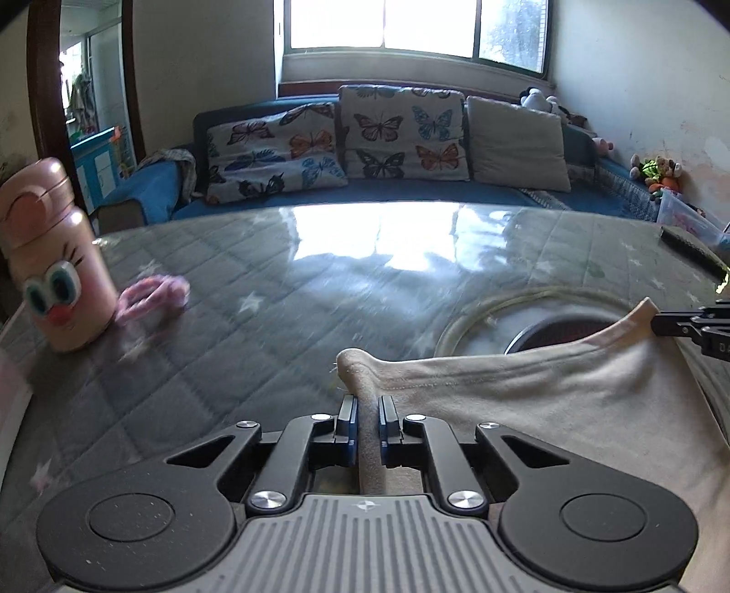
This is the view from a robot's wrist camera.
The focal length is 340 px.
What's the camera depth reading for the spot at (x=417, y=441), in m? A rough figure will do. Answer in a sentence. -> From the lens, the spot at (x=417, y=441) is about 0.1 meters away.
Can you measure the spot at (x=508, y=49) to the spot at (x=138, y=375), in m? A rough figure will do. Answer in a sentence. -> The segment joining the spot at (x=508, y=49) and the spot at (x=138, y=375) has a length of 3.0 meters.
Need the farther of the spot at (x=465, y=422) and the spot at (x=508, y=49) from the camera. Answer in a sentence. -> In this photo, of the spot at (x=465, y=422) and the spot at (x=508, y=49), the more distant one is the spot at (x=508, y=49).
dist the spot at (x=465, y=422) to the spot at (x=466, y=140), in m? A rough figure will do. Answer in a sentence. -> The distance separating the spot at (x=465, y=422) and the spot at (x=466, y=140) is roughly 1.7 meters.
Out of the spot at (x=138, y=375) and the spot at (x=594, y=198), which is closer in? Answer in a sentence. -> Looking at the spot at (x=138, y=375) and the spot at (x=594, y=198), the camera sits closer to the spot at (x=138, y=375).
